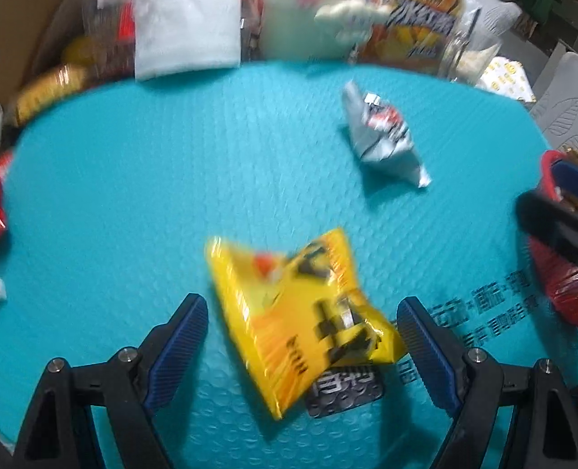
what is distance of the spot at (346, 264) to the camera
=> About 112 mm.
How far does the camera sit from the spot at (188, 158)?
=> About 157 mm.
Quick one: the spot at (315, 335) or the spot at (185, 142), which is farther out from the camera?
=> The spot at (185, 142).
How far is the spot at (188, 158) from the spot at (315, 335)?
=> About 125 mm.
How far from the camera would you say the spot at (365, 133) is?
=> About 160 mm.
